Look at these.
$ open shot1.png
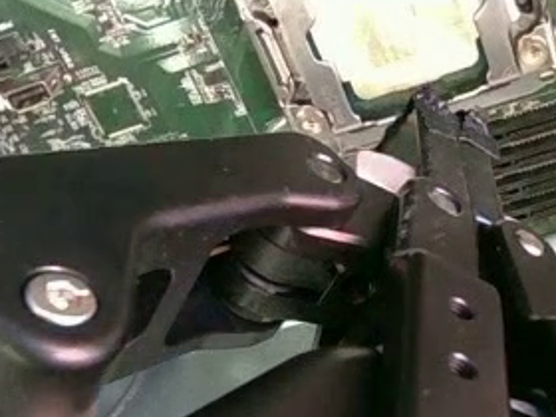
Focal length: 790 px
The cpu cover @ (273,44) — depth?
approx. 23 cm
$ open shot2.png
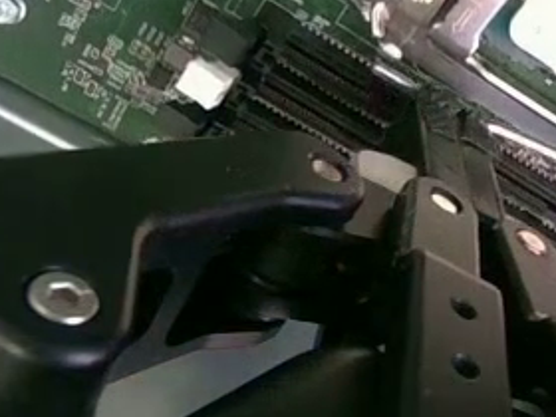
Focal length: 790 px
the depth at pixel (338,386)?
approx. 8 cm
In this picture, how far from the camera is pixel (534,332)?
approx. 10 cm
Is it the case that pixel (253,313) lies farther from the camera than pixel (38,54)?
no
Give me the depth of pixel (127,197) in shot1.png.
approx. 9 cm
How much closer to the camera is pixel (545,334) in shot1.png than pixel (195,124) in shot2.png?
5 cm
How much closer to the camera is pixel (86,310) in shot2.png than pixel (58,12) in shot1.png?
17 cm
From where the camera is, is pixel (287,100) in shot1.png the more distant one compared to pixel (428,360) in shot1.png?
yes
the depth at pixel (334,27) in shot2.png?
approx. 15 cm
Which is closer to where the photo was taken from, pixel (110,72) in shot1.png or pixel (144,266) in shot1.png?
pixel (144,266) in shot1.png
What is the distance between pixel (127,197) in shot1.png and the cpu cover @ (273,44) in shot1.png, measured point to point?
approx. 15 cm
